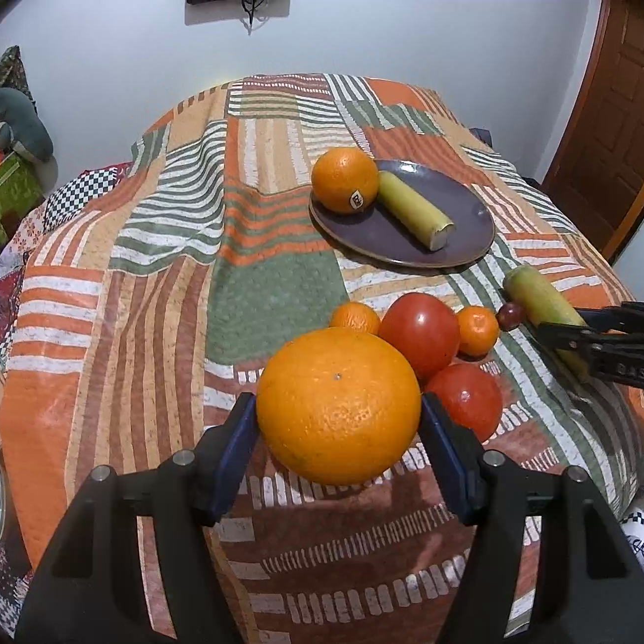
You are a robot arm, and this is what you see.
Prompt: Any idea how wide the big orange located at 338,394 is in cm? Use a full sentence.
Response: A grasp on the big orange located at 338,394 requires a jaw opening of about 5.8 centimetres.

Prompt: So which is further, the smaller orange located at 478,323 or the big orange located at 338,394? Use a full sentence.
Response: As for the smaller orange located at 478,323 and the big orange located at 338,394, the farther away is the smaller orange.

Prompt: Which is closer: the patchwork cloth located at 159,302, the dark plate? Use a full sentence.
Response: Of the two, the patchwork cloth located at 159,302 and the dark plate, the one nearest the camera is the patchwork cloth.

